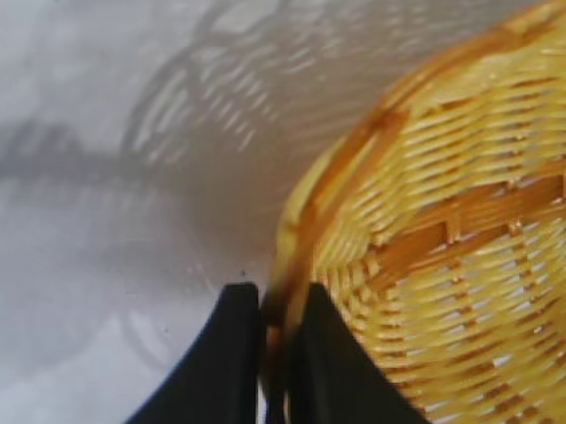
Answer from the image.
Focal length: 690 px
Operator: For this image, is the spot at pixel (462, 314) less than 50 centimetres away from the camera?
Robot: yes
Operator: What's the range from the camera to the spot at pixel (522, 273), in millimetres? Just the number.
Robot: 213
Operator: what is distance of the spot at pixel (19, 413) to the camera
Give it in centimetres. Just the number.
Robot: 16.7
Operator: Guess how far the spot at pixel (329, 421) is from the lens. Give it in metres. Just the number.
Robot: 0.080
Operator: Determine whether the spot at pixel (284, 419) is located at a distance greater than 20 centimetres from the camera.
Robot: no
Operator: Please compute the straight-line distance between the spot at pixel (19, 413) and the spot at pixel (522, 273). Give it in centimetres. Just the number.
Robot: 14.6
